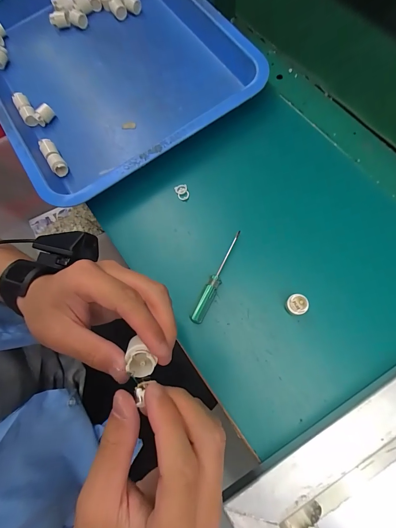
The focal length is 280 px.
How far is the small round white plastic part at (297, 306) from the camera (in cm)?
30.3
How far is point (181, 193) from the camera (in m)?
0.368
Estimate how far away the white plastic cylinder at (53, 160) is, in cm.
39.5
